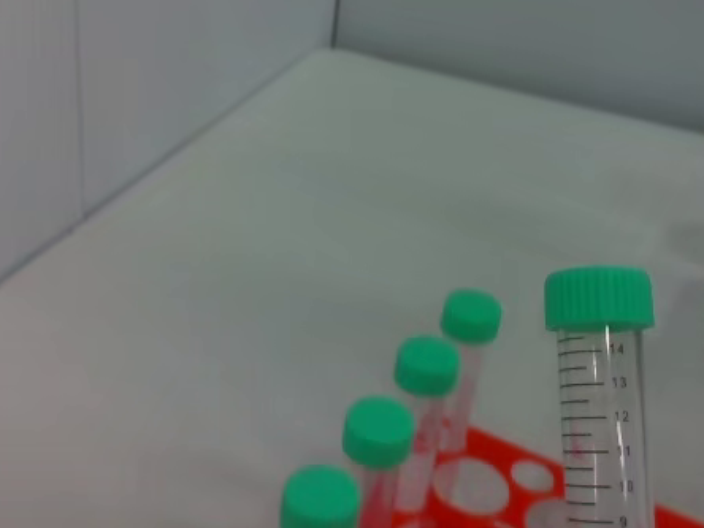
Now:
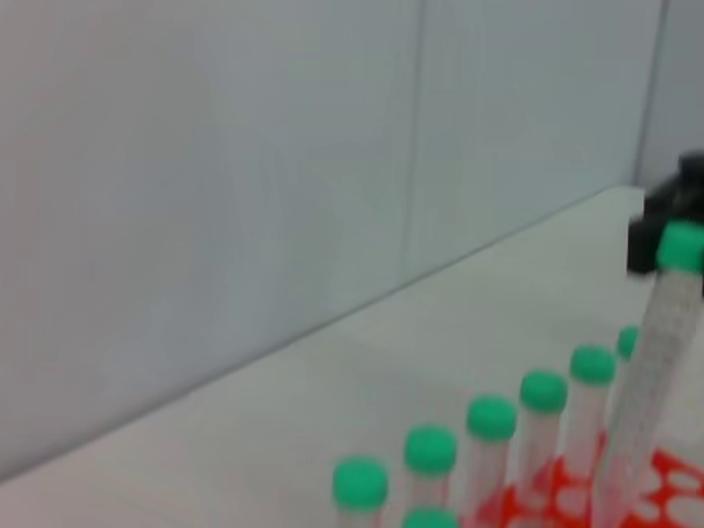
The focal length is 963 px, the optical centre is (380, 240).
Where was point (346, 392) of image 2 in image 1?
[33, 405]
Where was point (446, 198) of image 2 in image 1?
[125, 94]
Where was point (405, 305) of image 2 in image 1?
[91, 247]
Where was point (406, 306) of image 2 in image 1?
[93, 250]
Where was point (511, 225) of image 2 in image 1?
[207, 114]
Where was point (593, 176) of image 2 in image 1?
[290, 39]
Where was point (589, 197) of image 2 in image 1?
[287, 65]
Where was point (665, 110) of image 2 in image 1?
out of view
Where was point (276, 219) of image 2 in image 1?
out of view
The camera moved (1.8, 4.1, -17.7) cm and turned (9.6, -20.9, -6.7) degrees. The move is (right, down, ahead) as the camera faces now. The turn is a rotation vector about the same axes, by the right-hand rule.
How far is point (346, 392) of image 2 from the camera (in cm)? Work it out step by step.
Match in image 1: (33, 405)
Lens distortion: small
Without the rotation = (33, 405) rotated by (-9.6, 20.9, 6.7) degrees = (367, 541)
Shift in y = 541 - 392 = 149 px
Pixels from centre = 541 - 240 = 301 px
Depth = (focal length * move down - pixels from centre * move ahead) / shift = (963 * 4.1 - 301 * (-17.7)) / 149 = (3948.3 - (-5327.7)) / 149 = 9276 / 149 = 62.3 cm
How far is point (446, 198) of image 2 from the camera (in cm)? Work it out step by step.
Match in image 1: (125, 94)
Lens distortion: small
Without the rotation = (125, 94) rotated by (-9.6, 20.9, 6.7) degrees = (492, 252)
Shift in y = 252 - 198 = 54 px
Pixels from centre = 252 - 240 = 12 px
Depth = (focal length * move down - pixels from centre * move ahead) / shift = (963 * 4.1 - 12 * (-17.7)) / 54 = (3948.3 - (-212.4)) / 54 = 4160.7 / 54 = 77.0 cm
